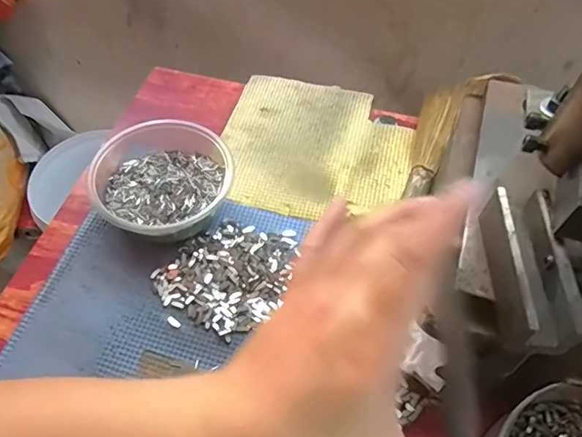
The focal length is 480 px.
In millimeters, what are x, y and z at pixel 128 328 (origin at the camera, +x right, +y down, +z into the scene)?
(-122, 83, 339)

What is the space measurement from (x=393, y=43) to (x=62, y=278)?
47.5 cm

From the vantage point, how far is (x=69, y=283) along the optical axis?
364 mm

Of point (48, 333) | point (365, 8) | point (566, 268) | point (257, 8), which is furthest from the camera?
point (257, 8)

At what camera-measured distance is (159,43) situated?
768 mm

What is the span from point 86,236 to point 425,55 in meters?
0.452

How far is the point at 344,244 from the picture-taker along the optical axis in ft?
0.742

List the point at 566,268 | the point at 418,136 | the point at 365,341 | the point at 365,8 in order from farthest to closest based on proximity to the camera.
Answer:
the point at 365,8
the point at 418,136
the point at 566,268
the point at 365,341

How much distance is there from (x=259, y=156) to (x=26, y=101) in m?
0.888

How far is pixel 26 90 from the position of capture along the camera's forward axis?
3.697 ft

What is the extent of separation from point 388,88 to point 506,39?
0.148 meters

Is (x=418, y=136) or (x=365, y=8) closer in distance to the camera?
(x=418, y=136)

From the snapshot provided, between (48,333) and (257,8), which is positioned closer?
(48,333)

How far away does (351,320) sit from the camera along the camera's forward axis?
7.62 inches

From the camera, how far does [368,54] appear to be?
645 mm

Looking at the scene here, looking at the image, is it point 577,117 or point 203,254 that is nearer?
point 577,117

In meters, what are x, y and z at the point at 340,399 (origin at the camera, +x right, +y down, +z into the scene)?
(0.018, 0.069, 0.179)

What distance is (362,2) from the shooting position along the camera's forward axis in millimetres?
606

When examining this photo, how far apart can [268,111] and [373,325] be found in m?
0.344

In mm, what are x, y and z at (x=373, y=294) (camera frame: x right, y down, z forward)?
(32, 31, 197)

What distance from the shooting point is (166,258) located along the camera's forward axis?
373 millimetres

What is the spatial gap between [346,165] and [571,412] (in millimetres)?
253

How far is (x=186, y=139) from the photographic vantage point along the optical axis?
530 mm
